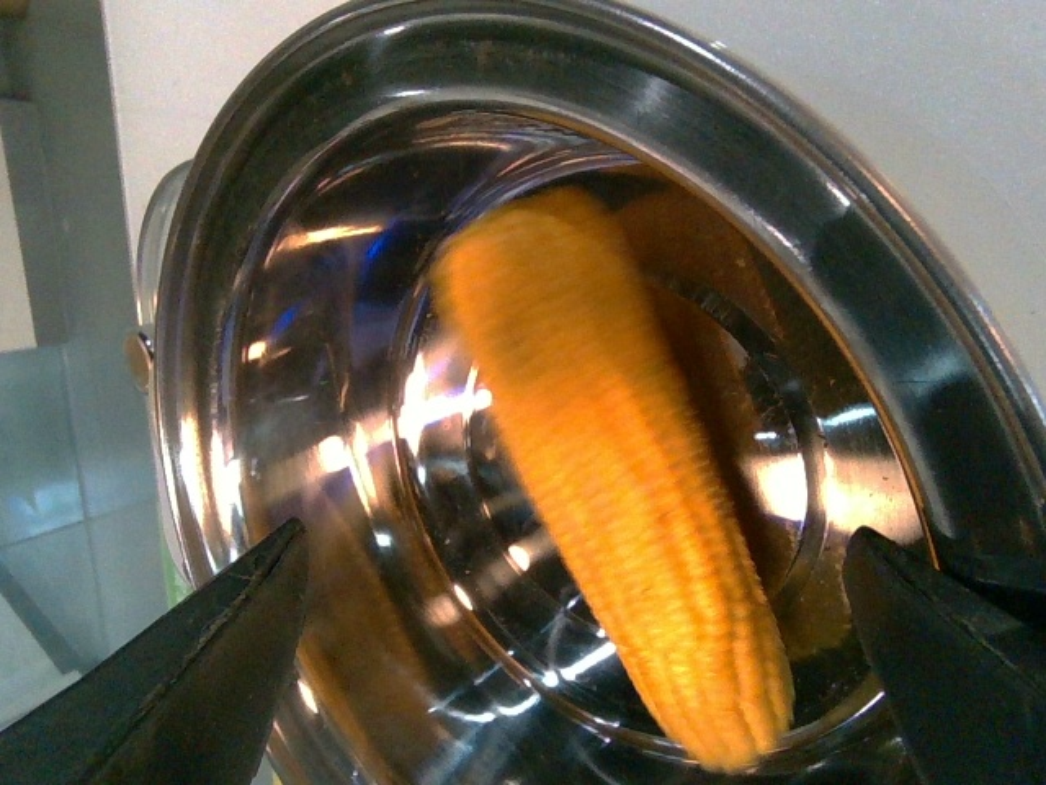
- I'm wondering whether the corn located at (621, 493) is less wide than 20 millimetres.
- no
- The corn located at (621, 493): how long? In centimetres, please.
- about 14.5 centimetres
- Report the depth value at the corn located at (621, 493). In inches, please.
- about 6.1 inches
